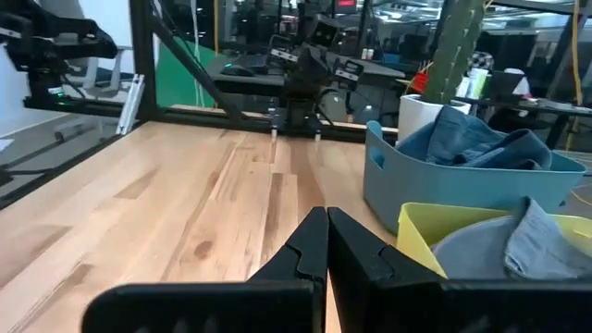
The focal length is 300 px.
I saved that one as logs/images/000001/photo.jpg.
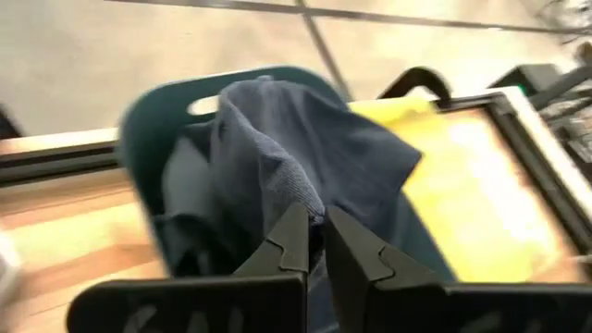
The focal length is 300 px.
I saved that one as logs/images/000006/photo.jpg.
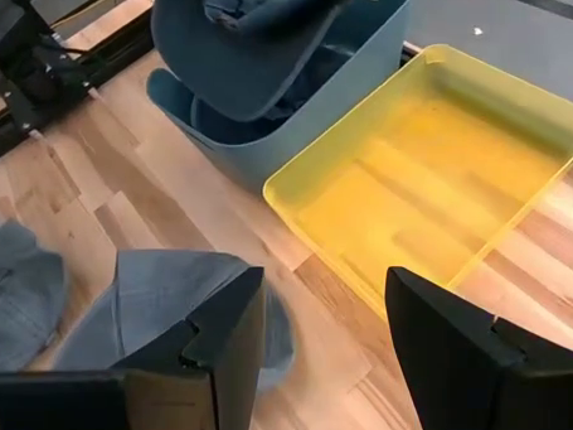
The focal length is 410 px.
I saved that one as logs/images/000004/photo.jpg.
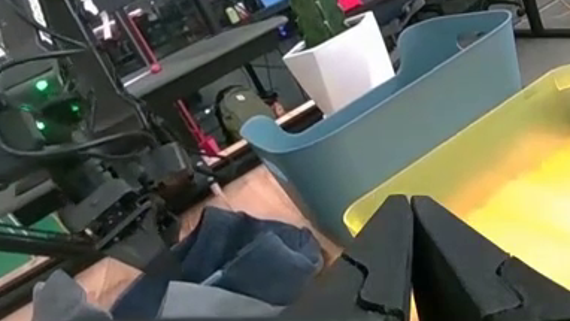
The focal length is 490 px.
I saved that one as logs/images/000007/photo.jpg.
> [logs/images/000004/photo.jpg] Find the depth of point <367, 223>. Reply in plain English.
Point <367, 223> sits 42.0 centimetres from the camera.
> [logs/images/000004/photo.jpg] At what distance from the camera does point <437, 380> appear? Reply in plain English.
Relative to the camera, point <437, 380> sits at a depth of 7.7 centimetres.
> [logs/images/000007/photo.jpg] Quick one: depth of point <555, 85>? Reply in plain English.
Point <555, 85> is at a depth of 40.4 centimetres.
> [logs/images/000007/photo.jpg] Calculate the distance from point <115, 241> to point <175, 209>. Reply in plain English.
The actual distance between point <115, 241> and point <175, 209> is close to 29.4 centimetres.
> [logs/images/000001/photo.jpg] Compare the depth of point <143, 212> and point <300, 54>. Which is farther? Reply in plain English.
Comparing point <143, 212> with point <300, 54>, the object at greater depth is point <300, 54>.
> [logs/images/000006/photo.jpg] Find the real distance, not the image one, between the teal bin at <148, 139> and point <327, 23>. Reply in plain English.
distance from the teal bin at <148, 139> to point <327, 23> is roughly 177.7 centimetres
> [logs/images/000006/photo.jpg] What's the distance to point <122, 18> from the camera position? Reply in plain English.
The camera is separated from point <122, 18> by 122.6 centimetres.
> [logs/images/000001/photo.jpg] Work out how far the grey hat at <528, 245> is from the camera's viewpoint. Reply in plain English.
The grey hat at <528, 245> is at a depth of 34.9 centimetres.
